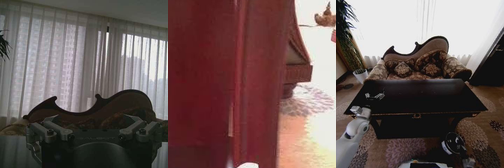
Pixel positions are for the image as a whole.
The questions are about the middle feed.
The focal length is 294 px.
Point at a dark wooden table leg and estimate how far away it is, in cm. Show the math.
Location: (257, 52)
Opposite edges: (236, 58), (284, 64)
Apparent size = √((284 - 236)² + (64 - 58)²) = 48 px
Physical size ≈ 7.0 cm
Distance = focal length × physical size / apparent size = 294 × 7.0 / 48 = 42.9 cm
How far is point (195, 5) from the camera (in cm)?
69.2
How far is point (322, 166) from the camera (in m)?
0.888
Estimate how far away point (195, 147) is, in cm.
85.6
